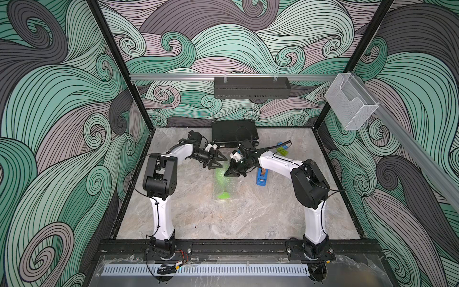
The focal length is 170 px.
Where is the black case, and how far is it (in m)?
(235, 135), 0.818 m
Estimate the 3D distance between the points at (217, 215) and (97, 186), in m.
0.557
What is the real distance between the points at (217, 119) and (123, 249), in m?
0.882
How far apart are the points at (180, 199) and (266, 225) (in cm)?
44.9
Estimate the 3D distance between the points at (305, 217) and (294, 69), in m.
0.760
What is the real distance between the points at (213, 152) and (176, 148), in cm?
23.3
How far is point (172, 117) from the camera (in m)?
1.205
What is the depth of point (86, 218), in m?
0.703
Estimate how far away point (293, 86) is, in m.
1.048
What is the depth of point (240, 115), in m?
1.216
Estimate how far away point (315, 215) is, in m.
0.570
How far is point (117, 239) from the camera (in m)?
0.787
